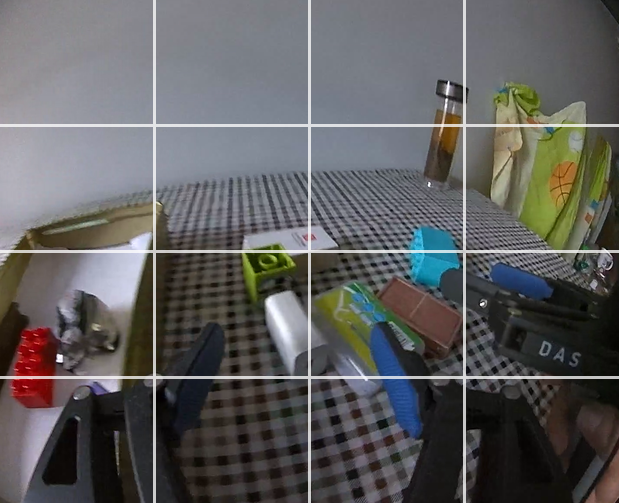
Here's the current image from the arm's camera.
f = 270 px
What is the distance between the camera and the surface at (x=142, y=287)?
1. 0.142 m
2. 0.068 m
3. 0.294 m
1
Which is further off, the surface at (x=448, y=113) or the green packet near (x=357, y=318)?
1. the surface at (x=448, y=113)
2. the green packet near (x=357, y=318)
1
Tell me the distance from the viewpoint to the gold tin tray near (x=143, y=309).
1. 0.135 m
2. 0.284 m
1
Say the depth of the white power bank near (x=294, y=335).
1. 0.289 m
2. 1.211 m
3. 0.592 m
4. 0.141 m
4
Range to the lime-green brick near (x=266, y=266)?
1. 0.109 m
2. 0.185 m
2
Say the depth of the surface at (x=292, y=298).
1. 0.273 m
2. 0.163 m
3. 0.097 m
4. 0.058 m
2
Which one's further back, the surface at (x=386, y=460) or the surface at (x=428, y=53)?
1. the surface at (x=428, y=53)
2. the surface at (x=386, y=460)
1
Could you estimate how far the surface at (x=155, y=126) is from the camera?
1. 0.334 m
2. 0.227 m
1
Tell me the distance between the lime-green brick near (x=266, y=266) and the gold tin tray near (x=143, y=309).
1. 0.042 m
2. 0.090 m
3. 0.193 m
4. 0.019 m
2
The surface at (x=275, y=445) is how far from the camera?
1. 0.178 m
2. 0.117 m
2
